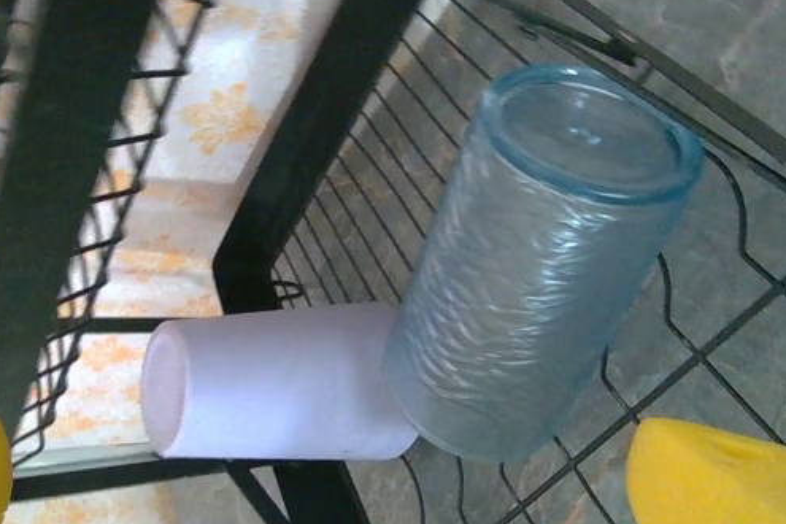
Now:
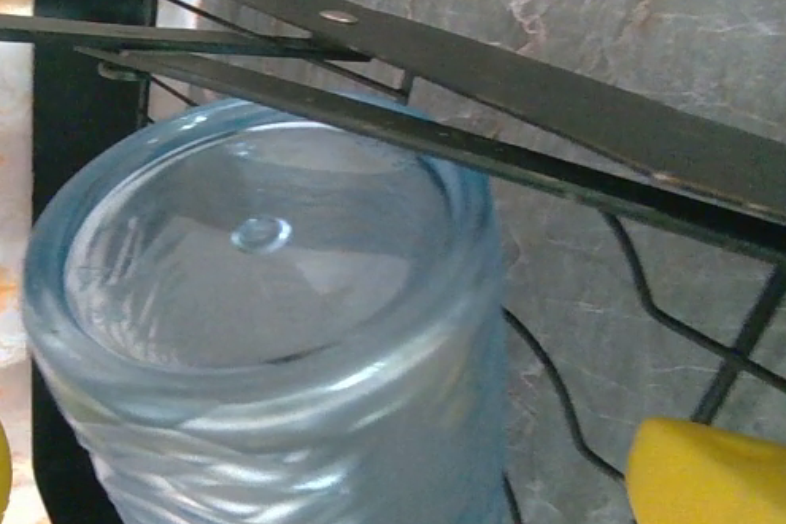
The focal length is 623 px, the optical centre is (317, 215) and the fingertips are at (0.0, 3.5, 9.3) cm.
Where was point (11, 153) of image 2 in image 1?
[304, 33]
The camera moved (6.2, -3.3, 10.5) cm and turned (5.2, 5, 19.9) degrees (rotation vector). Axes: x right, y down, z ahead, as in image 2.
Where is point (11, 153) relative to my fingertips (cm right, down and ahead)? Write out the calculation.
Match in image 1: (304, 33)
Lens distortion: small
Without the rotation = (304, 33) rotated by (-5.2, -5, -19.9) degrees = (200, 115)
Shift in x = 200 − 11 = 189 px
Pixels from centre = 200 − 317 = -117 px
Depth = (focal length × move right − pixels from centre × move ahead) ÷ shift = (623 × 6.2 − (-117) × 10.5) ÷ 189 = (3862.6 − (-1228.5)) ÷ 189 = 5091.1 ÷ 189 = 26.9 cm
Right of the camera = (x − centre x) × depth ÷ focal length = (11 − 317) × 26.9 ÷ 623 = -13.2 cm
Down from the camera = (y − centre y) × depth ÷ focal length = (153 − 215) × 26.9 ÷ 623 = -2.7 cm
From the fingertips = (right, down, depth) − fingertips = (-13.2, -2.7, 26.9) − (0.0, 3.5, 9.3) = (-13.2, -6.2, 17.6) cm
Is that point where the fingertips would close? no
